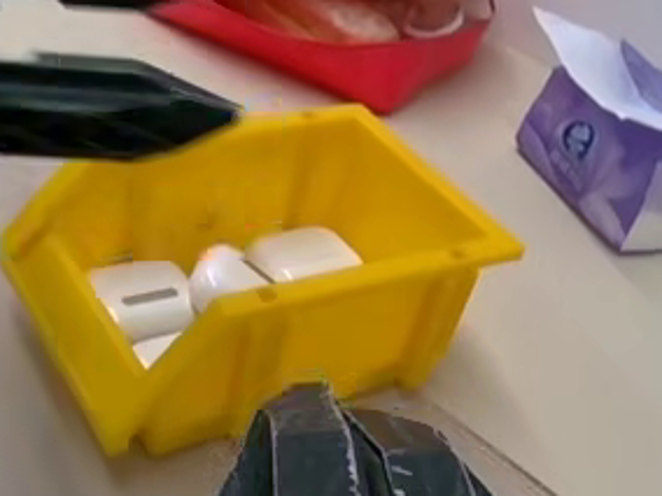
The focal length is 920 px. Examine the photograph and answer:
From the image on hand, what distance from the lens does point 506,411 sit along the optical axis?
40.6cm

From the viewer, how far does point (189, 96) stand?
0.26 meters

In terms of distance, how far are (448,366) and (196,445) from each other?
0.436 feet

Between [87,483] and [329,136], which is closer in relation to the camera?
[87,483]

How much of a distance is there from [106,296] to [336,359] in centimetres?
9.6

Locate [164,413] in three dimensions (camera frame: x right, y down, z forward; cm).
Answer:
(-5.7, 5.7, 31.0)

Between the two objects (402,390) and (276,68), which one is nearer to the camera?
(402,390)

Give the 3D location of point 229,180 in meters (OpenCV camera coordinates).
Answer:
(-0.045, -0.029, 0.413)

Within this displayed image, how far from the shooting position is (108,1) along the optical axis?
337 millimetres

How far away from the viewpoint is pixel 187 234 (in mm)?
412

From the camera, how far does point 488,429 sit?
392 millimetres

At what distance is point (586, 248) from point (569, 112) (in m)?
0.09

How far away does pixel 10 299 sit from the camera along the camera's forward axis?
38.5 centimetres

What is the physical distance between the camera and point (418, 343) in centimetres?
37.6

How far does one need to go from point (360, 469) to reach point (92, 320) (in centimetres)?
26.9

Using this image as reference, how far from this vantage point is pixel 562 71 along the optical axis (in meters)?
0.59

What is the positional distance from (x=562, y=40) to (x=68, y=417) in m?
0.39

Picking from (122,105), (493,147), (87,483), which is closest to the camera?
(122,105)

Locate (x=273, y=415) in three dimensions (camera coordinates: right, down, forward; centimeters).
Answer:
(-0.5, 1.5, 7.9)

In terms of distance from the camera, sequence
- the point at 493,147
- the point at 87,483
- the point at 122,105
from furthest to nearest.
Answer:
the point at 493,147
the point at 87,483
the point at 122,105

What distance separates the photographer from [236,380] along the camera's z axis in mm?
322

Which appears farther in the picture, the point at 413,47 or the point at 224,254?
the point at 413,47

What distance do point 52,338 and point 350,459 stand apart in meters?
0.29
